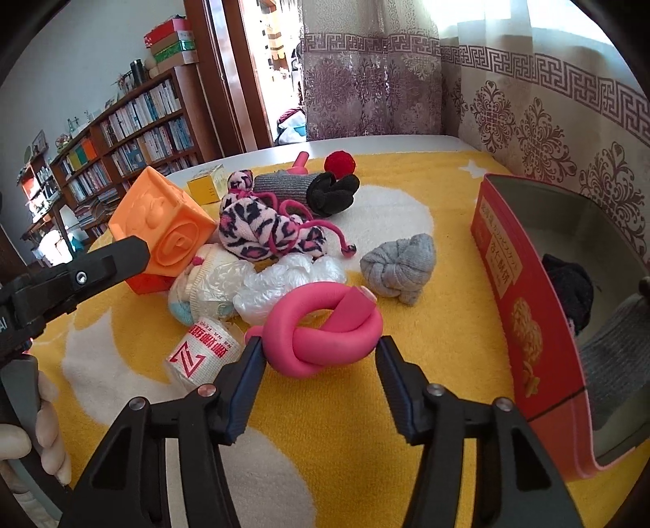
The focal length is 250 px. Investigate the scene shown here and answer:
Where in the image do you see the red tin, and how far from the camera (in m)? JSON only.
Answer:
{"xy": [508, 260], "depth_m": 0.137}

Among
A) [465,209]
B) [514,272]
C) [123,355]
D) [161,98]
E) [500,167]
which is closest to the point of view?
[514,272]

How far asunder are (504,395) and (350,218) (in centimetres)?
21.0

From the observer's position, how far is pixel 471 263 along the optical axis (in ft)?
0.603

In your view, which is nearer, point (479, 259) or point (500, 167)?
point (479, 259)

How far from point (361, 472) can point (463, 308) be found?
126mm

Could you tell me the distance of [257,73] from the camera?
1.790 meters

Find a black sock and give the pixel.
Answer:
[569,284]

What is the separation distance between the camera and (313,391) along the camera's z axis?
13.3cm

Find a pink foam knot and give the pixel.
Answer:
[325, 325]

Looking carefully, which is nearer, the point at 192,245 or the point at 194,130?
the point at 192,245

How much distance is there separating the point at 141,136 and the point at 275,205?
1.559 meters

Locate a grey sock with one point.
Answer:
(614, 358)

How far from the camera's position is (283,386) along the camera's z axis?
5.43 inches

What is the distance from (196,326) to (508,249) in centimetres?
20.9

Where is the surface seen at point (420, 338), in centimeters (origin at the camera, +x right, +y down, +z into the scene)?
(6.4, 3.9, 14.6)

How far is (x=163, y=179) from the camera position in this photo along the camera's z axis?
133 mm

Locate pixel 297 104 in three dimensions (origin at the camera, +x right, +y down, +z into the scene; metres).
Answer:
(-0.319, -2.512, 3.003)

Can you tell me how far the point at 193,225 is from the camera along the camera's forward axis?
0.495 feet

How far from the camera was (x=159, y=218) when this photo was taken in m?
0.129

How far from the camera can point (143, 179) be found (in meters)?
0.132

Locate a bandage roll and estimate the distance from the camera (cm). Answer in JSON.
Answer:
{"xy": [203, 353], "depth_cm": 12.1}
